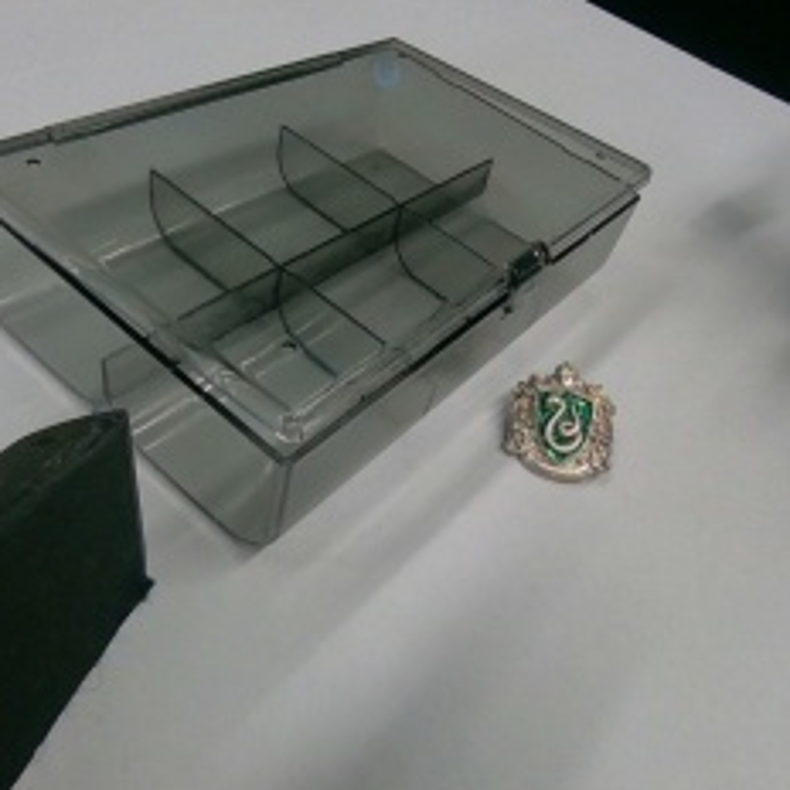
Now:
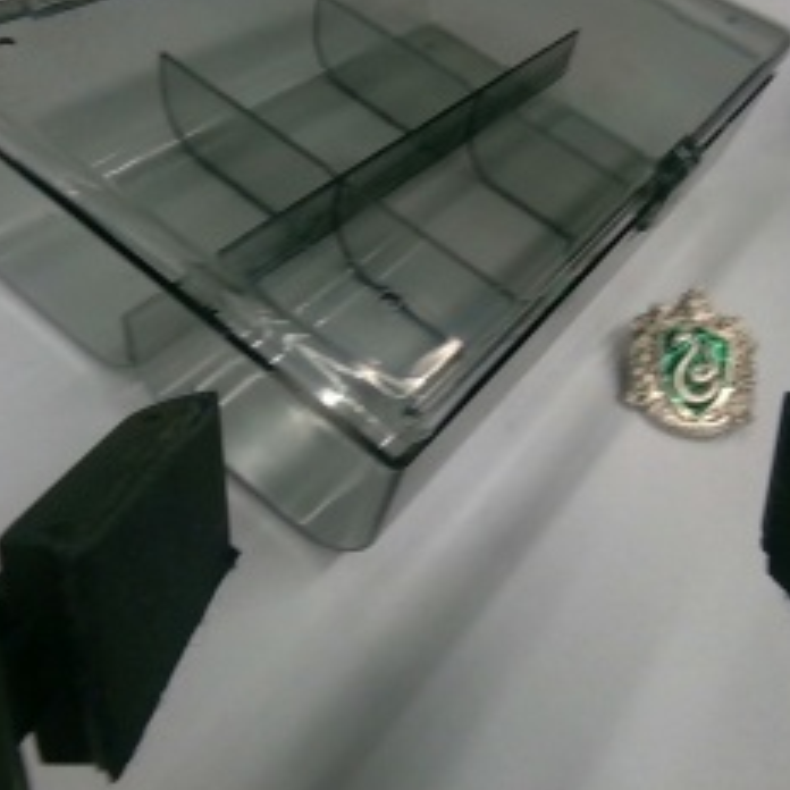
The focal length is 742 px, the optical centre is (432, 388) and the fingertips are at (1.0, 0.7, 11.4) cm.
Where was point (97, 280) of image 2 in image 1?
[88, 339]
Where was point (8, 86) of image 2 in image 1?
[33, 193]
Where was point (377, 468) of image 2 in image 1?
[273, 467]
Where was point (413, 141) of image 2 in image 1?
[345, 240]
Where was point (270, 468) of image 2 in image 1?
[211, 482]
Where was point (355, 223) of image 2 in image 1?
[294, 302]
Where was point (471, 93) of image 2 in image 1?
[395, 206]
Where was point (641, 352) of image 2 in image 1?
[520, 411]
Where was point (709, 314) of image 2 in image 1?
[577, 382]
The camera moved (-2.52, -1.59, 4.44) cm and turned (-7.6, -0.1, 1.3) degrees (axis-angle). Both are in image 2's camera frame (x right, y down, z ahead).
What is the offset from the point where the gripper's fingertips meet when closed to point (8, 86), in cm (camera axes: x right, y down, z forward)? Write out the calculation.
Same point in image 1: (33, 193)
Lens distortion: small
Corrected for the turn = (33, 193) rotated by (7.6, 0.1, -1.3) degrees = (11, 93)
Disparity in y = 93 - 86 = 7 px, too small to triangulate
Depth ~ 15.3 cm
Right of the camera = (x - centre x) * depth / focal length = (8 - 432) * 15.3 / 742 = -8.7 cm
Down from the camera = (y - centre y) * depth / focal length = (86 - 388) * 15.3 / 742 = -6.2 cm
Offset = (right, down, depth) - fingertips = (-8.7, -6.2, 15.3) - (1.0, 0.7, 11.4) = (-9.7, -6.9, 3.9) cm
Would the fingertips close on that exact spot? no
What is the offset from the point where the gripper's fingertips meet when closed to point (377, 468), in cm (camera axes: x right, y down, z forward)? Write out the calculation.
Same point in image 1: (273, 467)
Lens distortion: small
Corrected for the turn = (273, 467) rotated by (7.6, 0.1, -1.3) degrees = (276, 372)
Disparity in x = 276 - 377 = -101 px
Pixels from centre = 276 - 432 = -156 px
Depth = (focal length * move right - pixels from centre * move ahead) / disparity = (742 * (-2.52) - (-156) * 4.44) / (-101) = (-1869.84 - (-692.64)) / (-101) = -1177.2 / (-101) = 11.7 cm
Right of the camera = (x - centre x) * depth / focal length = (377 - 432) * 11.7 / 742 = -0.9 cm
Down from the camera = (y - centre y) * depth / focal length = (468 - 388) * 11.7 / 742 = 1.3 cm
Offset = (right, down, depth) - fingertips = (-0.9, 1.3, 11.7) - (1.0, 0.7, 11.4) = (-1.9, 0.6, 0.3) cm
Would the fingertips close on that exact spot? yes
